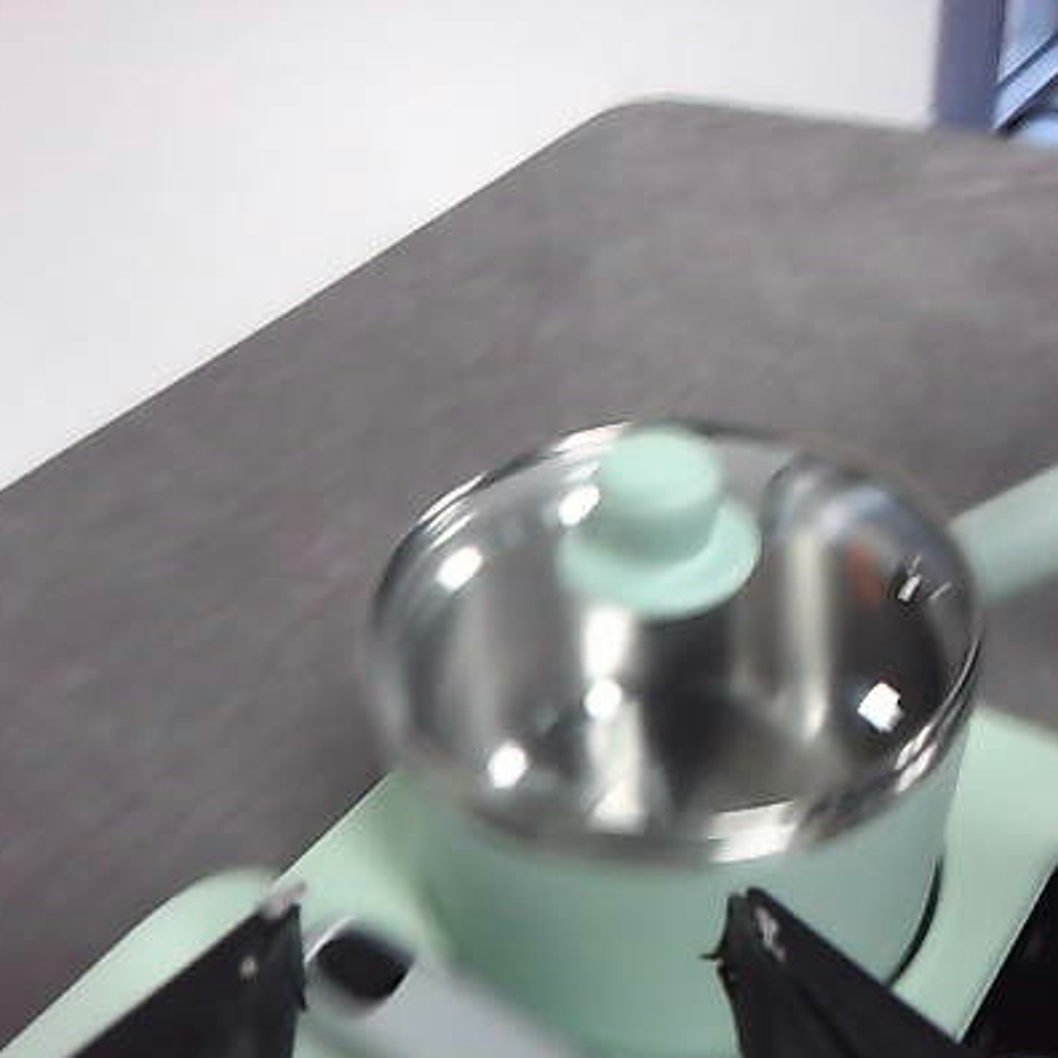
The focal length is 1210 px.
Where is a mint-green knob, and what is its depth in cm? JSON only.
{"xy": [663, 546], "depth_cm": 29.1}
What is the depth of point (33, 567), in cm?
62.1
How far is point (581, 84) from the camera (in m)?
0.952
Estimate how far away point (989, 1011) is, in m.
0.317
